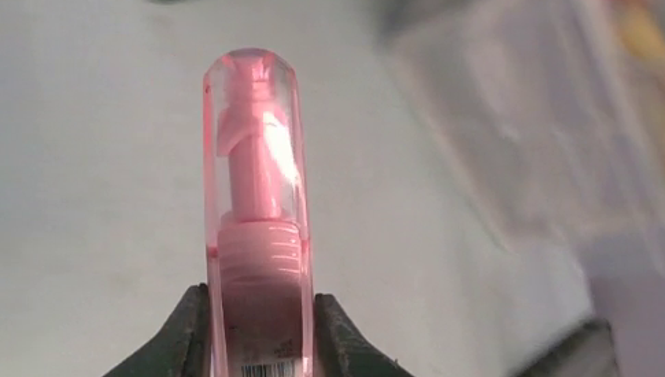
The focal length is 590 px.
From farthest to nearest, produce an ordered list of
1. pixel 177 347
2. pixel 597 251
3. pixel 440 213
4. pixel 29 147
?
pixel 597 251 > pixel 440 213 > pixel 29 147 > pixel 177 347

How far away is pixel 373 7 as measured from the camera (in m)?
0.456

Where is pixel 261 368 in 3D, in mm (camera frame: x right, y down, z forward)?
(-11, 29, 91)

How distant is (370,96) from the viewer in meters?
0.427

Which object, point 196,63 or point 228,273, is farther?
point 196,63

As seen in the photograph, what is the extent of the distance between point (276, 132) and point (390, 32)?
35.9cm

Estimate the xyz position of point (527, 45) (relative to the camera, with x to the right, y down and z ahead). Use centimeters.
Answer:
(12.8, -9.4, 41.3)

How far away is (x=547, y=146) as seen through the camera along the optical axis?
46.5 cm

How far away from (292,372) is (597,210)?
463 mm

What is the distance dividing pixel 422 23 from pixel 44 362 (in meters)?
0.351

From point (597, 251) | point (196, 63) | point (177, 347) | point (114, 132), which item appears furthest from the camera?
point (597, 251)

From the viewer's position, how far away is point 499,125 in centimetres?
45.8

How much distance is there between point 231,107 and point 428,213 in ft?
1.153

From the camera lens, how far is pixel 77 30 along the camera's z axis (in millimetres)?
245

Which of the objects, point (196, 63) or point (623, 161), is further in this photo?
point (623, 161)

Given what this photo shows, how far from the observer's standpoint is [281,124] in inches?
5.17

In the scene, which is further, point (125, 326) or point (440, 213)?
point (440, 213)

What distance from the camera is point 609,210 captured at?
1.620 feet

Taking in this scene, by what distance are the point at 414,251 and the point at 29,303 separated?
0.288 metres

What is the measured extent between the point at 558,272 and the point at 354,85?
39.5 centimetres

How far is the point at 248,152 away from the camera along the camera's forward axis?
0.128m

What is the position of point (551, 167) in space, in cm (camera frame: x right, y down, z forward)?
(16.9, -1.5, 47.9)

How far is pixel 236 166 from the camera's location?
0.426 feet
